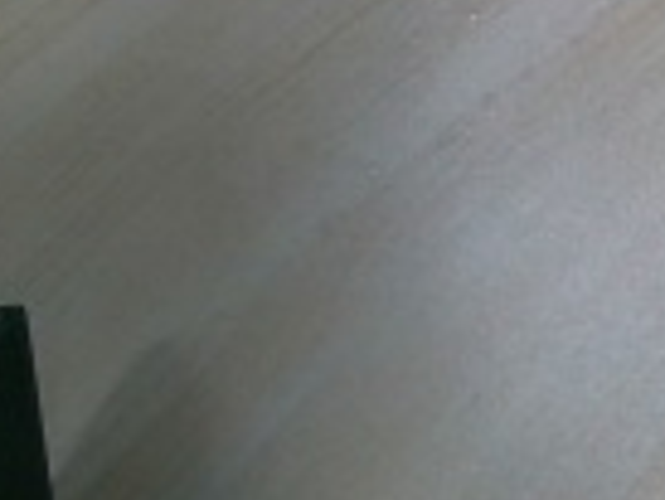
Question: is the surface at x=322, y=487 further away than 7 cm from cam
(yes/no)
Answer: Yes.

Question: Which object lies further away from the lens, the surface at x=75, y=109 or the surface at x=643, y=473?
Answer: Farther: the surface at x=75, y=109

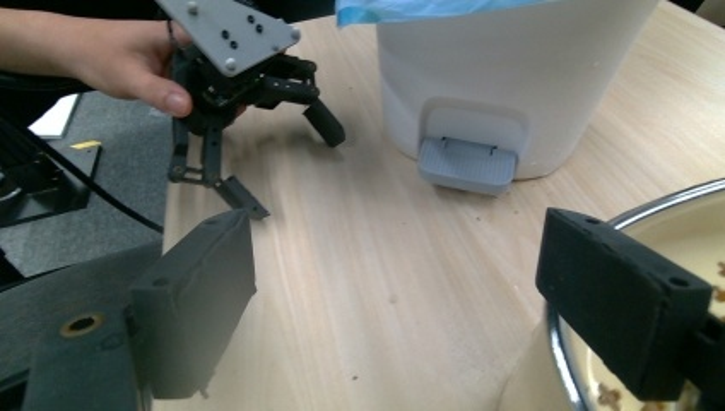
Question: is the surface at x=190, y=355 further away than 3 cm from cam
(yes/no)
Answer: Yes.

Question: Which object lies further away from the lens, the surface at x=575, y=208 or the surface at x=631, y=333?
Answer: Farther: the surface at x=575, y=208

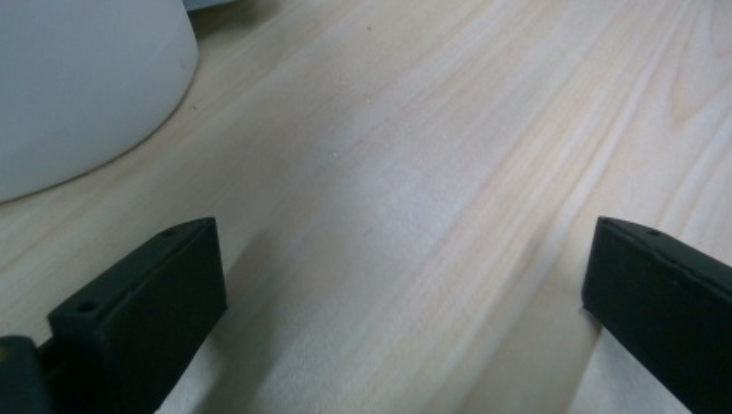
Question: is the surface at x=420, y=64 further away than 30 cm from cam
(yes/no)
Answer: No.

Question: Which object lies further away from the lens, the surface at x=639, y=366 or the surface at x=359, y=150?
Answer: Farther: the surface at x=359, y=150

